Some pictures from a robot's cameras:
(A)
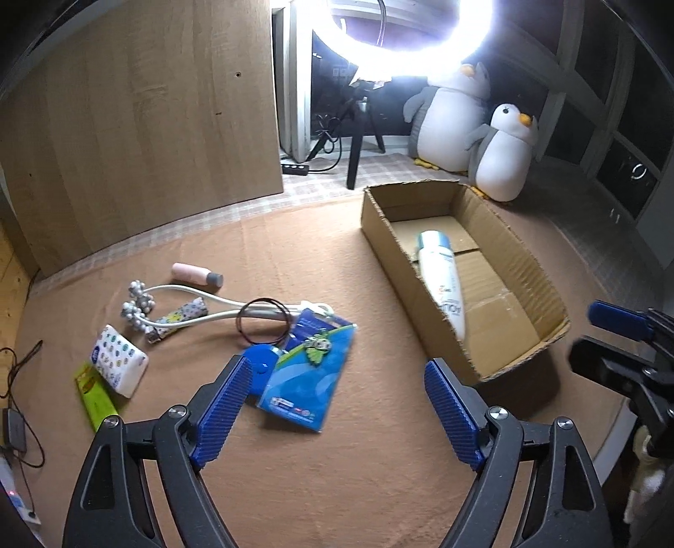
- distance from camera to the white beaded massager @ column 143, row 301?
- 24.4 centimeters
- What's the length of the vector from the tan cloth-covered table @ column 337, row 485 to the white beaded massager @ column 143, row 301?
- 28.4 centimeters
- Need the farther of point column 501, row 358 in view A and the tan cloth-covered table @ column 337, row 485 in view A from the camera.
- point column 501, row 358 in view A
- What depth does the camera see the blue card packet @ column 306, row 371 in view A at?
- 22.2 centimeters
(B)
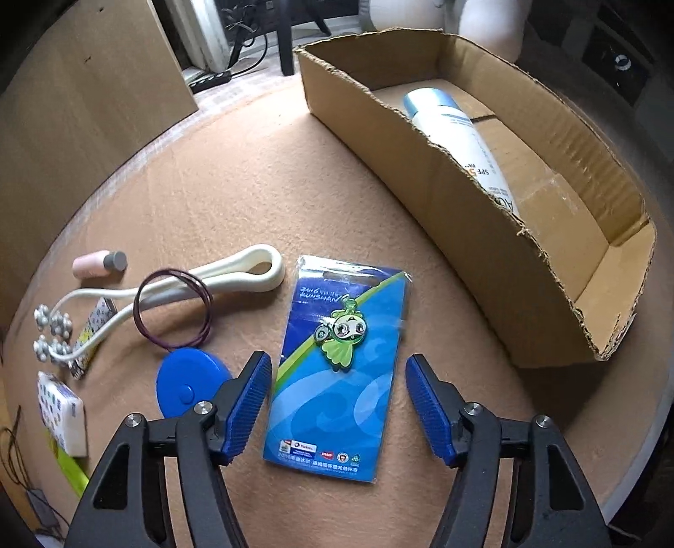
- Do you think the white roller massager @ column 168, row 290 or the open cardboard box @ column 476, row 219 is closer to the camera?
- the open cardboard box
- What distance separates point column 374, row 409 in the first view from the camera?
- 21.6 centimeters
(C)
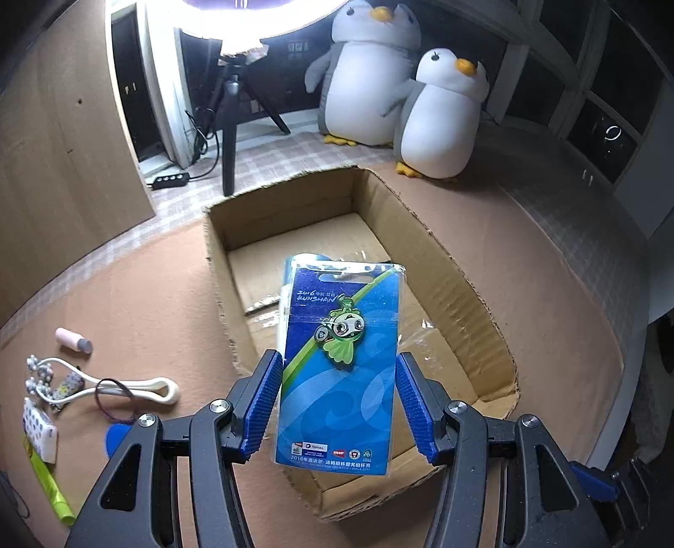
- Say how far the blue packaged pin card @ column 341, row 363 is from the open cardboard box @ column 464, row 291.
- 12.9 centimeters
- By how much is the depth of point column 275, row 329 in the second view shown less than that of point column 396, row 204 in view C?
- 10.1 centimeters
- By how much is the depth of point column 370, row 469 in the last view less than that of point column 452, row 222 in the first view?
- 27.3 centimeters
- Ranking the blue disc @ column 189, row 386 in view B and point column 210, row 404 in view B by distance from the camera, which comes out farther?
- the blue disc @ column 189, row 386 in view B
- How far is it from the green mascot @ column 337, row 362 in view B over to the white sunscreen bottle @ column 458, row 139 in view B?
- 14.3 centimeters
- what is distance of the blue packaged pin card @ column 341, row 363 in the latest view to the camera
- 11.8 centimeters
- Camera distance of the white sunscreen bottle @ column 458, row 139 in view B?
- 12.5 centimeters
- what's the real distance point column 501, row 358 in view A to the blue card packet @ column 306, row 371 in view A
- 21.1 centimeters
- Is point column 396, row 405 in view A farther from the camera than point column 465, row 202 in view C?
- nope
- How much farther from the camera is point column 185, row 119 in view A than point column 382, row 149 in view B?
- 13.6 centimeters
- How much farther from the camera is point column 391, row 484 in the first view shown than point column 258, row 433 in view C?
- 9.7 centimeters
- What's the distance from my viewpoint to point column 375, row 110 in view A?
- 49.2 centimeters
